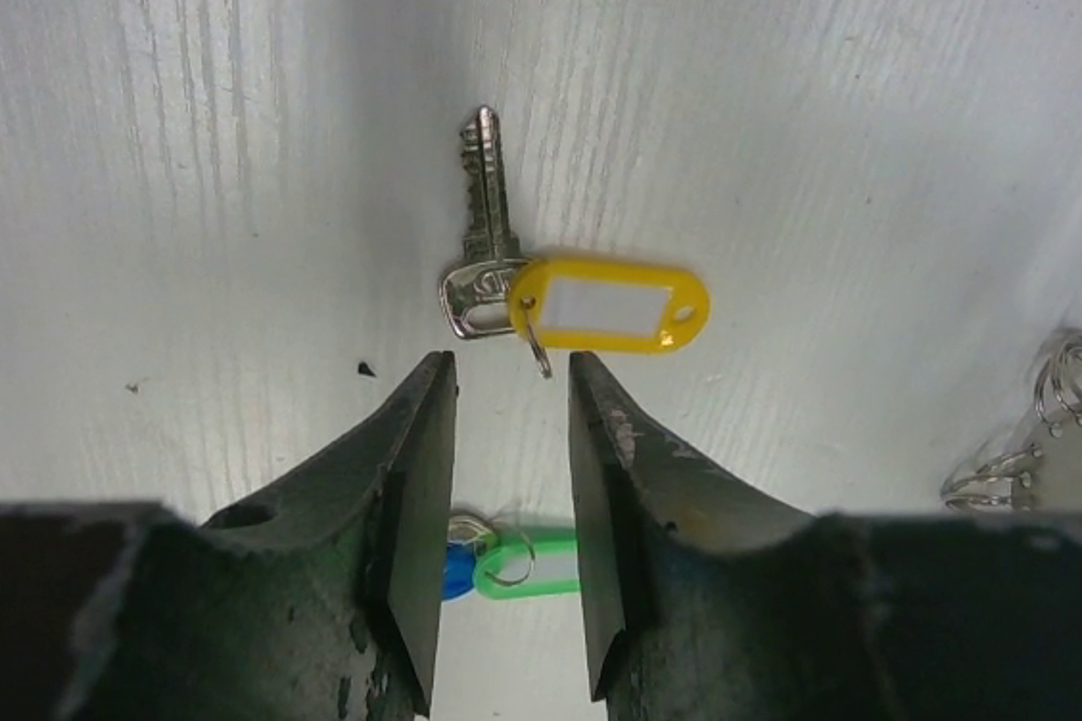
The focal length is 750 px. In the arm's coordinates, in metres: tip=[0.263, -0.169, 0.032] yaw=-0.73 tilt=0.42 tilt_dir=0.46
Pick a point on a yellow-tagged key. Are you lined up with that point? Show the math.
Yellow-tagged key: at (570, 302)
Where the gripper would land: (492, 312)
Offset right in the picture ≈ 0.018 m
Offset up in the picture ≈ 0.000 m
Picture right, in the arm's axes = (cos(yaw), sin(yaw)) = (cos(-0.73), sin(-0.73)) = (0.745, -0.667)
Picture up, in the arm's axes = (-sin(yaw), cos(yaw)) = (0.667, 0.745)
Move = offset right × picture right + offset up × picture up = 0.018 × (0.745, -0.667) + 0.000 × (0.667, 0.745) = (0.013, -0.012) m
New position = tip + move = (0.263, -0.169) + (0.013, -0.012) = (0.276, -0.181) m
Length of the move = √(0.013² + (-0.012)²) = 0.018 m
Lined up (within 0.02 m)? 0.018 < 0.02, so yes
